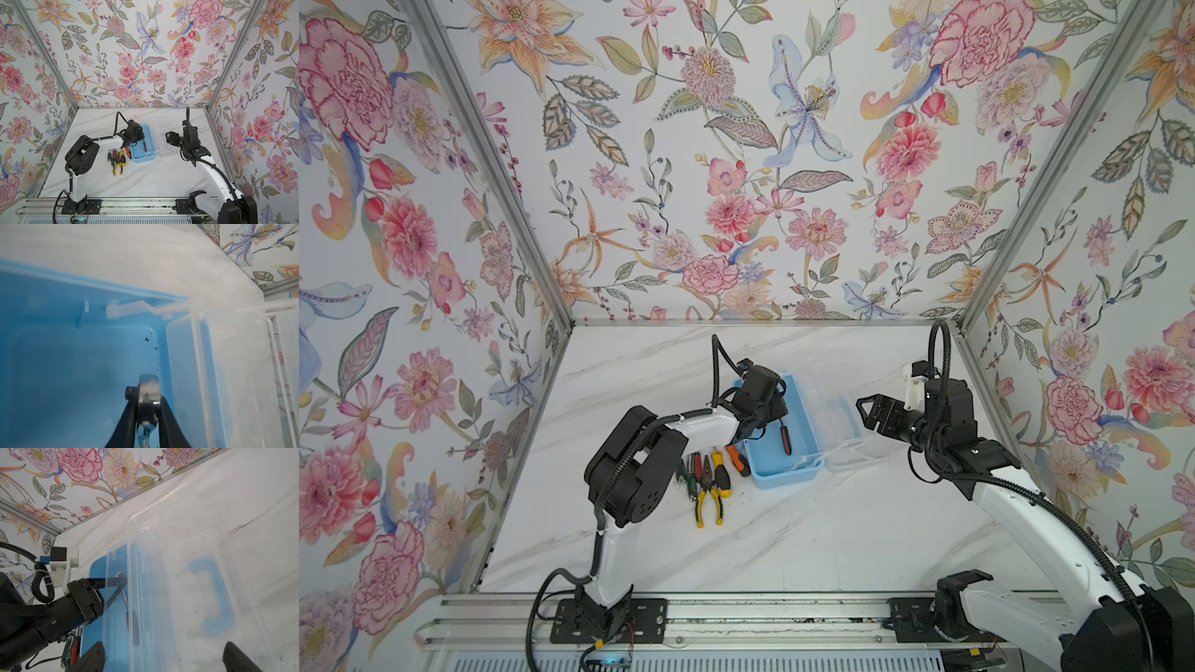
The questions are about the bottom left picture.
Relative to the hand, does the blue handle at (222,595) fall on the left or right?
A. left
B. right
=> B
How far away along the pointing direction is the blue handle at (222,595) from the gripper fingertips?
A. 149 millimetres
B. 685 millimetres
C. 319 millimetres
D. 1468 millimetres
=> A
